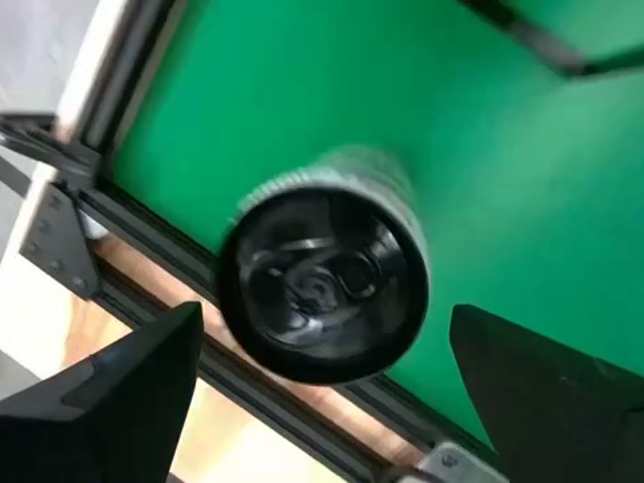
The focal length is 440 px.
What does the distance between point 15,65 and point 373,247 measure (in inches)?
53.58

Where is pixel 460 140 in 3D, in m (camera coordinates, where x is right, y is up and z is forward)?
(0.071, 0.052, 0.231)

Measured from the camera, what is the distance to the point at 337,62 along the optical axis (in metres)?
0.229

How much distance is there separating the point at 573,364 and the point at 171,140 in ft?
0.776

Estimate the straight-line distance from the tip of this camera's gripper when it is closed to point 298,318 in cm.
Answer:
0.9

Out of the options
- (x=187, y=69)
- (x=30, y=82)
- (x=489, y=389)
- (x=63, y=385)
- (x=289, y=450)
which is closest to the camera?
(x=63, y=385)

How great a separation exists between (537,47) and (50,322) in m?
0.342

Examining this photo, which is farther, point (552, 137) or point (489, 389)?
point (552, 137)

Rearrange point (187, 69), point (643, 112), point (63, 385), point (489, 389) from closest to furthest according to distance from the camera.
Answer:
point (63, 385), point (489, 389), point (643, 112), point (187, 69)

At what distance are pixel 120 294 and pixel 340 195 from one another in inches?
8.75

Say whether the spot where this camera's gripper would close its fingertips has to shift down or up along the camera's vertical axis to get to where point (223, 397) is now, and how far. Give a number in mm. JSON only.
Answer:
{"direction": "down", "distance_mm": 85}

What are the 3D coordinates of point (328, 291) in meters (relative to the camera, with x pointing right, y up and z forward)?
(0.001, -0.012, 0.101)

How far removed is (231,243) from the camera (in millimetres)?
103

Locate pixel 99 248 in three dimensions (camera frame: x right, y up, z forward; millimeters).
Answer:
(-144, -5, 271)

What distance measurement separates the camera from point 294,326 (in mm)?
106

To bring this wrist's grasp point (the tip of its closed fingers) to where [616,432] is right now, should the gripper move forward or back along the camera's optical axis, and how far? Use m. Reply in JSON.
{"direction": "back", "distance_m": 0.047}

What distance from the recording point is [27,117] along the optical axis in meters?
0.250

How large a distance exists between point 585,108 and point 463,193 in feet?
0.222

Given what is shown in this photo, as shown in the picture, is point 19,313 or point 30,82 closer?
point 19,313

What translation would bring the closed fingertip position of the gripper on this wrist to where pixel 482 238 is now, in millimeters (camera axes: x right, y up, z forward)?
(85, 22, 135)

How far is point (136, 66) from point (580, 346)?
294 mm

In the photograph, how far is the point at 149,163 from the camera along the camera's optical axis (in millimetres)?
260

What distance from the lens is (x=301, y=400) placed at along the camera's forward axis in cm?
27.6

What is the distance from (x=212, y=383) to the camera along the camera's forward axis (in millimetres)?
274

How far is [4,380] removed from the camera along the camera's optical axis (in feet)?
4.595

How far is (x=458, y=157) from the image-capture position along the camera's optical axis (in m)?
0.234

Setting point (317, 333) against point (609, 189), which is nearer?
point (317, 333)
